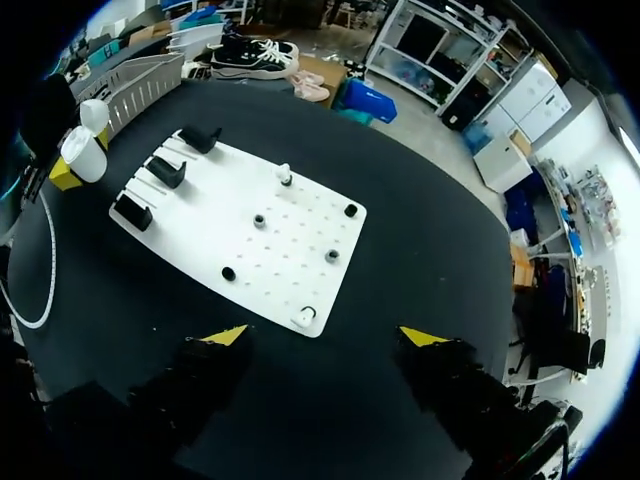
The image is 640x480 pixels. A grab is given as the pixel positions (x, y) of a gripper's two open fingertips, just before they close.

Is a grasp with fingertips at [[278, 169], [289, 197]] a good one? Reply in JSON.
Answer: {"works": true}

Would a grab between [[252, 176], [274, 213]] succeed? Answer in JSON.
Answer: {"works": false, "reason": "misses"}

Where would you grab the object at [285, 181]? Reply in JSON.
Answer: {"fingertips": [[272, 166], [292, 202]]}

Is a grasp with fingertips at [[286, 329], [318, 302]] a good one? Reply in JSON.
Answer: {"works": true}

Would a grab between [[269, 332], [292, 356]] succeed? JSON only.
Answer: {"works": false, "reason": "misses"}

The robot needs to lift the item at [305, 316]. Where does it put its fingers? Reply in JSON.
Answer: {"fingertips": [[290, 303], [316, 330]]}

